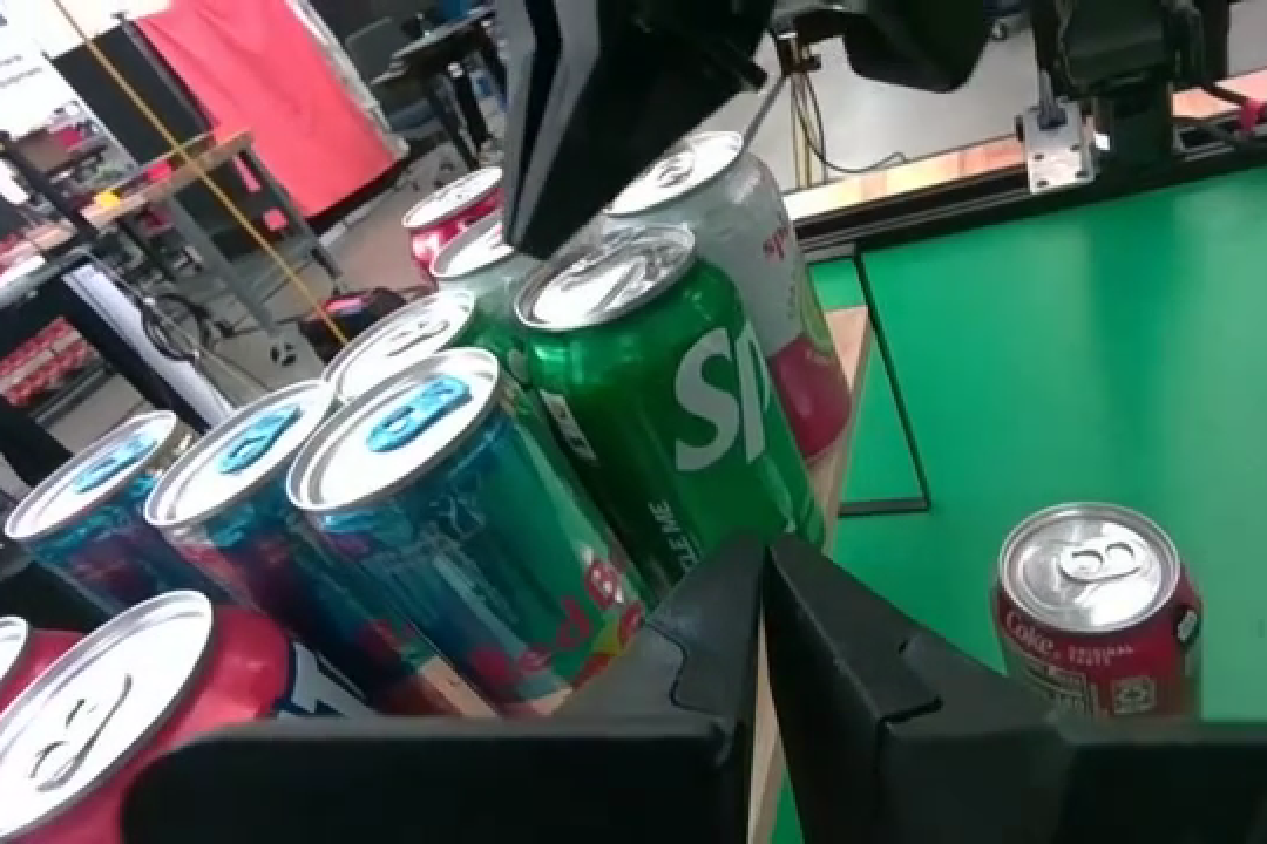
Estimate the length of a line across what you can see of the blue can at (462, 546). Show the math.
Actual size ≈ 4.4 cm
Endpoints: (399, 601), (560, 461)
Size in pixels = √((560 - 399)² + (601 - 461)²) = 213 px
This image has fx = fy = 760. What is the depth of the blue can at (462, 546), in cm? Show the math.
Distance from the camera = focal length × actual size / size in pixels = 760 × 4.4 / 213 = 15.7 cm
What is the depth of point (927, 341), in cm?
57.9
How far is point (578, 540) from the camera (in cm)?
17.3
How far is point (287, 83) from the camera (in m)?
4.631
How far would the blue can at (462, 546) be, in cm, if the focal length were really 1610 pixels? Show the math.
Distance from the camera = focal length × actual size / size in pixels = 1610 × 4.4 / 213 = 33.3 cm
